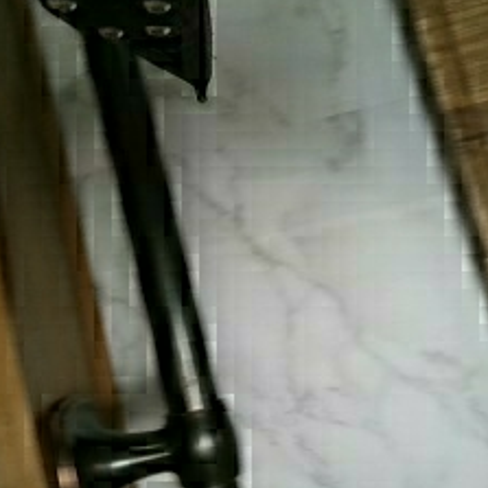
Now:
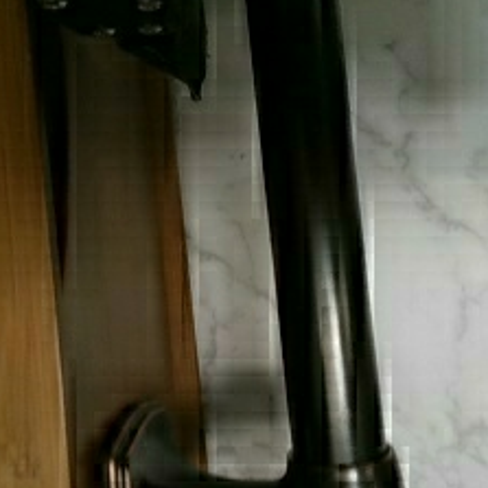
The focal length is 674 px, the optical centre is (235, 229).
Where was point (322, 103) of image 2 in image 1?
[160, 203]
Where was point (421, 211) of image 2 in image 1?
[255, 255]
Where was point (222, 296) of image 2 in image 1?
[127, 329]
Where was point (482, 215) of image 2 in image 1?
[294, 253]
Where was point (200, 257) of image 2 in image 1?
[110, 301]
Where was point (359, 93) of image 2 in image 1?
[206, 180]
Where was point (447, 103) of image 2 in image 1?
[264, 182]
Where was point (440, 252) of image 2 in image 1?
[271, 281]
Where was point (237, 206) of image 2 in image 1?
[132, 265]
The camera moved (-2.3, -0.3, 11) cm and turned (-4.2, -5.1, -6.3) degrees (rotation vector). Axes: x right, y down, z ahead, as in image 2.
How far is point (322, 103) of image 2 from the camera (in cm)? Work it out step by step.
Match in image 1: (160, 203)
Lens distortion: small
Without the rotation = (160, 203) rotated by (4.2, 5.1, 6.3) degrees = (226, 149)
Disparity in x = 226 − 322 = -96 px
Pixels from centre = 226 − 235 = -9 px
Depth = (focal length × move right − pixels from centre × move ahead) / disparity = (674 × (-2.3) − (-9) × 11) / (-96) = (-1550.2 − (-99)) / (-96) = -1451.2 / (-96) = 15.1 cm
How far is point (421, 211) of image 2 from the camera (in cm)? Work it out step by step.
Match in image 1: (255, 255)
Lens distortion: small
Without the rotation = (255, 255) rotated by (4.2, 5.1, 6.3) degrees = (315, 211)
Disparity in x = 315 − 421 = -106 px
Pixels from centre = 315 − 235 = 80 px
Depth = (focal length × move right − pixels from centre × move ahead) / disparity = (674 × (-2.3) − 80 × 11) / (-106) = (-1550.2 − 880) / (-106) = -2430.2 / (-106) = 22.9 cm
